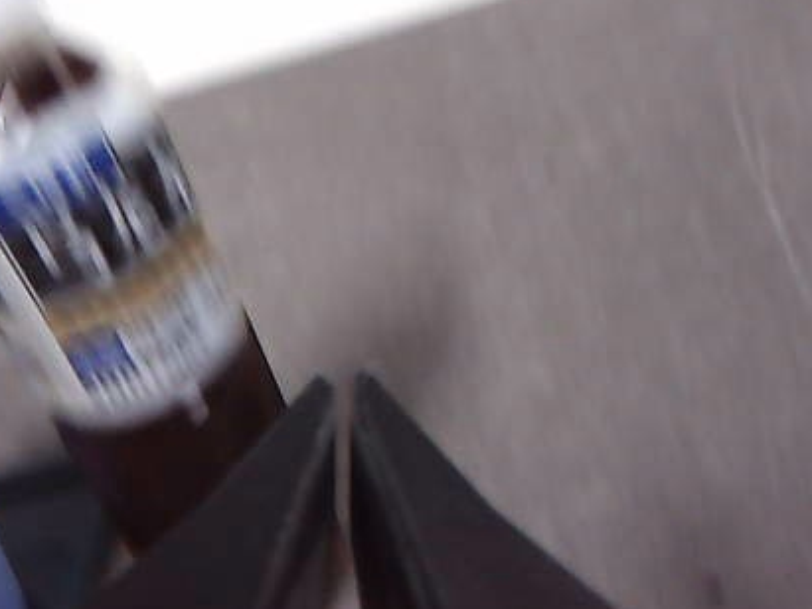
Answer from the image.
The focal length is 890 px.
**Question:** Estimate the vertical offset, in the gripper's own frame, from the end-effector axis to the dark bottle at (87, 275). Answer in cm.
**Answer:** 2.4 cm down

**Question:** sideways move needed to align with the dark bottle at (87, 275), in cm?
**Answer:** 6.1 cm left

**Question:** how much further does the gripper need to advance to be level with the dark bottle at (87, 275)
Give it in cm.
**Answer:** 8.8 cm

